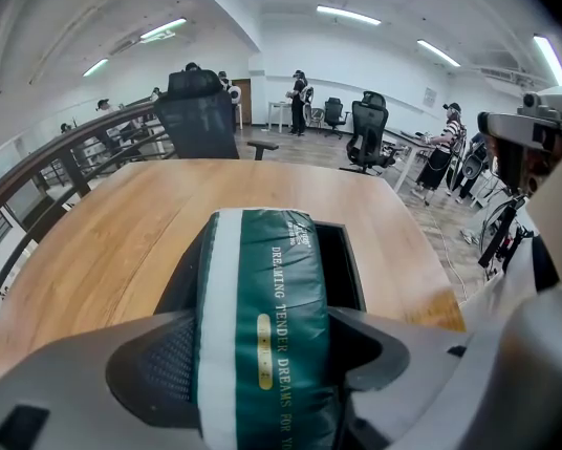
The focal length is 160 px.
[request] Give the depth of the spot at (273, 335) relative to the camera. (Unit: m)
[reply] approximately 0.059m
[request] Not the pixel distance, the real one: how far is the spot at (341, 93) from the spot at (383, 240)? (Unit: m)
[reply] approximately 4.987m
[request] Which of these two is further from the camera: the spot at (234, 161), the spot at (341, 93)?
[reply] the spot at (341, 93)
